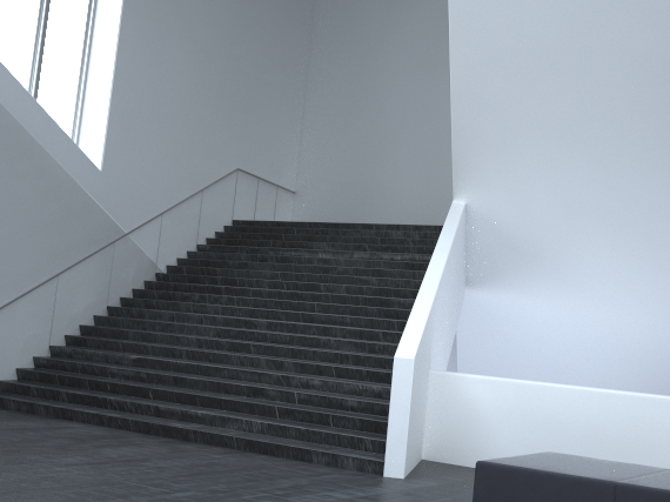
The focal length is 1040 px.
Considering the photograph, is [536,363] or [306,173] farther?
[306,173]

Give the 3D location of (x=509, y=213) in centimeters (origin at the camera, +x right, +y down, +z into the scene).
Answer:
(276, -59, 1634)

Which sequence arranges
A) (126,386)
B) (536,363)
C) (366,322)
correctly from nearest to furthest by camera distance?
(126,386), (366,322), (536,363)

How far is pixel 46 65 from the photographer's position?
1683cm

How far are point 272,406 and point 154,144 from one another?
24.8 ft

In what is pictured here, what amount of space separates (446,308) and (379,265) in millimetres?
3399

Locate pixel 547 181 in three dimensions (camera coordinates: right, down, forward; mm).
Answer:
(3142, -1025, 15231)

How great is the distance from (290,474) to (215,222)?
37.4 feet

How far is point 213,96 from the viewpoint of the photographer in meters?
21.1

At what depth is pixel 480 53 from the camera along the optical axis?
1419cm

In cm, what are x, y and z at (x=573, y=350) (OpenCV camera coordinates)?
(415, 174, 1799)

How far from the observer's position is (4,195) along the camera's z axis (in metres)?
15.1

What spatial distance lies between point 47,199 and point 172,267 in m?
3.95

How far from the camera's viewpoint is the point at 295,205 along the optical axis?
2552 cm

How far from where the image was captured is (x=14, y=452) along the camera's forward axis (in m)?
10.7

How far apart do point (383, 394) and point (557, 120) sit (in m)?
4.51

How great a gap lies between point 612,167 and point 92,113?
867 cm

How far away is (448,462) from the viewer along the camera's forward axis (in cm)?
1268

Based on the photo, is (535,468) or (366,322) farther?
(366,322)

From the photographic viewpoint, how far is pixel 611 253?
15.5 metres

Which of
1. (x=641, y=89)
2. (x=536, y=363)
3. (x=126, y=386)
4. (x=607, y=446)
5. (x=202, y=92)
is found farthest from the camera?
(x=202, y=92)

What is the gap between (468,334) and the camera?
19.8m
